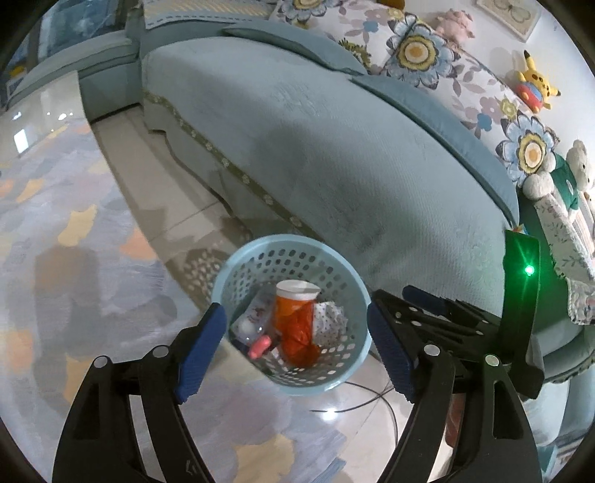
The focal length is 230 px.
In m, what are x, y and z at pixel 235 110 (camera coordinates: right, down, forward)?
(-0.134, -0.292, 0.417)

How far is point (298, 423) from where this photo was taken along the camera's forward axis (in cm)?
13.1

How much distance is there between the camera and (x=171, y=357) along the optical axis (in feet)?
0.221

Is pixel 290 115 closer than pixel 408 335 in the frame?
No

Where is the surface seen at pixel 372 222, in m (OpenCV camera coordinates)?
(0.129, -0.041, 0.380)

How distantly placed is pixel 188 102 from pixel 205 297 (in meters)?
0.550

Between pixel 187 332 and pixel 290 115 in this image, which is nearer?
pixel 187 332

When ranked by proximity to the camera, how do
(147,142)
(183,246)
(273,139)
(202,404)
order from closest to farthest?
1. (202,404)
2. (273,139)
3. (183,246)
4. (147,142)

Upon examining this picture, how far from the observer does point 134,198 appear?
59.6 centimetres

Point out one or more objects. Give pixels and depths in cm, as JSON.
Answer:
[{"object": "heart-print wrapper", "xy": [329, 321], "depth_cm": 45.8}, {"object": "pale blue perforated basket", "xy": [292, 316], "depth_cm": 43.6}, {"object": "sofa", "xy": [335, 156], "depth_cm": 35.4}, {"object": "pink bag", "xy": [260, 346], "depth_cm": 42.1}]

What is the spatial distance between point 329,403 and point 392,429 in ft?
0.845

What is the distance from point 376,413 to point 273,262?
0.534 metres

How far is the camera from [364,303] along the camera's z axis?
15.42 inches

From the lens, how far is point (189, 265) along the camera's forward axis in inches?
22.59

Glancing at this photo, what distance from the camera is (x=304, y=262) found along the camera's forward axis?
449 mm

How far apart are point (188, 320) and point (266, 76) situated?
513 millimetres

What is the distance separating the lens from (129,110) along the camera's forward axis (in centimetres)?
80.2

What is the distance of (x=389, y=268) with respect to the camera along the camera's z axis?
409 mm
